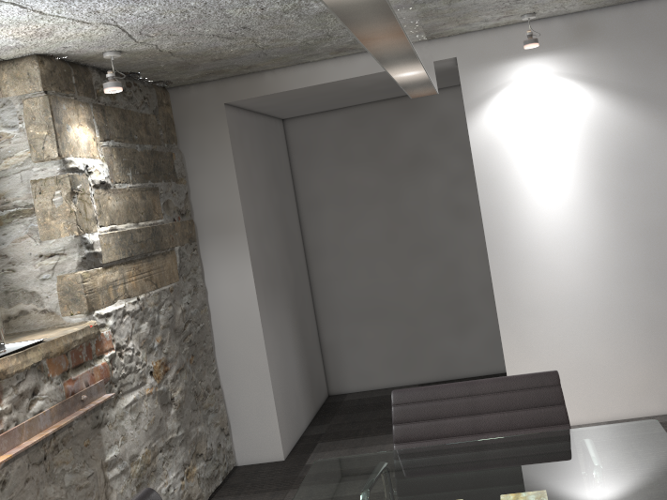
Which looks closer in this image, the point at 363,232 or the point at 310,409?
the point at 310,409

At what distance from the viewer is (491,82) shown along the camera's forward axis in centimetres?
432

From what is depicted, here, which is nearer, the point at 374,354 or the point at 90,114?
the point at 90,114

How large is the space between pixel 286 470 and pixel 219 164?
170cm

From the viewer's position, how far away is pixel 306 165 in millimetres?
5923

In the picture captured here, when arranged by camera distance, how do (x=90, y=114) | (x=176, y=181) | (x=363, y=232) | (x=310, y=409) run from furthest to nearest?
(x=363, y=232)
(x=310, y=409)
(x=176, y=181)
(x=90, y=114)

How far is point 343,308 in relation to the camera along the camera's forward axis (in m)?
5.97

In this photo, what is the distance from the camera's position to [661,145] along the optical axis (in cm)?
420

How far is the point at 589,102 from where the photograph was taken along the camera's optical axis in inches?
167

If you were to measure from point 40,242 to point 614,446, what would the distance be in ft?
7.75

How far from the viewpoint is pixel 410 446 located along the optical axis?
7.58 feet

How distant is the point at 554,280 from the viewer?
4358 mm

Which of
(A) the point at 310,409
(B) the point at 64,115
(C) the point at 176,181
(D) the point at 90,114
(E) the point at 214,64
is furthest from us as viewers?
(A) the point at 310,409

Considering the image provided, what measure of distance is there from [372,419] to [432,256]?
1.26 meters

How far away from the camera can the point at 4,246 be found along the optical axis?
3.38 meters

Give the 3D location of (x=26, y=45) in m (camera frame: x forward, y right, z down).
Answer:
(3.14, -1.14, -0.76)

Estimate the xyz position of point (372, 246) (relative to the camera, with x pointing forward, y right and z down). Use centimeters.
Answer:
(589, 28, -3)

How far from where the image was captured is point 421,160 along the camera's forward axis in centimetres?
578

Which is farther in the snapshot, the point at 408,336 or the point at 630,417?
the point at 408,336

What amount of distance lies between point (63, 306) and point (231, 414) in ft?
5.29

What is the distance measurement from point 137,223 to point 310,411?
6.71ft

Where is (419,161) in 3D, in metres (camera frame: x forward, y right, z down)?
(5.78, 0.60, -0.62)

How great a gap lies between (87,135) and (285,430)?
212 cm
